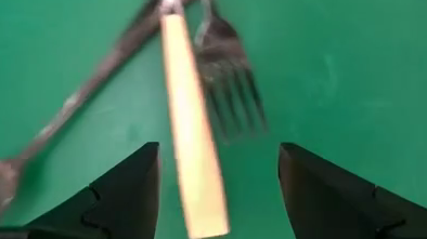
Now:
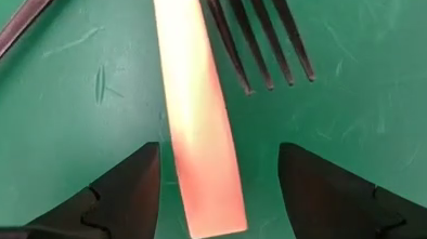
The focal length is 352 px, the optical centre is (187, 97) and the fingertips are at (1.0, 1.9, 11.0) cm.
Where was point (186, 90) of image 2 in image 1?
[188, 133]
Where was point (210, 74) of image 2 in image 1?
[204, 122]
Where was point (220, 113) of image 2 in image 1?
[211, 150]
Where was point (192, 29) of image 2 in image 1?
[191, 91]
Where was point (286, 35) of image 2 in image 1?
[253, 100]
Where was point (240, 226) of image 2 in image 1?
[225, 230]
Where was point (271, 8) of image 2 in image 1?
[245, 83]
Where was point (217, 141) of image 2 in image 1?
[209, 168]
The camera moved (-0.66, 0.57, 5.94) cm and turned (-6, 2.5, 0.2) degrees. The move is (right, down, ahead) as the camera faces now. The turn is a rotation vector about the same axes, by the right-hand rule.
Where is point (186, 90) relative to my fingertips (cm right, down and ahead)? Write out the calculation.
Match in image 1: (188, 133)
Lens distortion: small
With the camera's turn undone = (188, 133) rotated by (6, -2.5, -0.2) degrees = (173, 96)
Shift in x = 173 - 186 = -13 px
Pixels from centre = 173 - 187 = -14 px
Depth = (focal length * move right - pixels from centre * move ahead) / shift = (352 * (-0.66) - (-14) * 5.94) / (-13) = (-232.32 - (-83.16)) / (-13) = -149.16 / (-13) = 11.5 cm
Right of the camera = (x - centre x) * depth / focal length = (186 - 187) * 11.5 / 352 = 0.0 cm
Down from the camera = (y - centre y) * depth / focal length = (90 - 97) * 11.5 / 352 = -0.2 cm
From the fingertips = (right, down, depth) - fingertips = (0.0, -0.2, 11.5) - (1.0, 1.9, 11.0) = (-1.0, -2.1, 0.5) cm
Between the fingers? no
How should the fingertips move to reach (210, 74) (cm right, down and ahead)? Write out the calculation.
Match in image 1: (204, 122)
Lens distortion: small
With the camera's turn undone = (204, 122) rotated by (6, -2.5, -0.2) degrees = (189, 85)
Shift in x = 189 - 210 = -21 px
Pixels from centre = 189 - 187 = 2 px
Depth = (focal length * move right - pixels from centre * move ahead) / shift = (352 * (-0.66) - 2 * 5.94) / (-21) = (-232.32 - 11.88) / (-21) = -244.2 / (-21) = 11.6 cm
Right of the camera = (x - centre x) * depth / focal length = (210 - 187) * 11.6 / 352 = 0.8 cm
Down from the camera = (y - centre y) * depth / focal length = (74 - 97) * 11.6 / 352 = -0.8 cm
From the fingertips = (right, down, depth) - fingertips = (0.8, -0.8, 11.6) - (1.0, 1.9, 11.0) = (-0.2, -2.7, 0.6) cm
Between the fingers? no
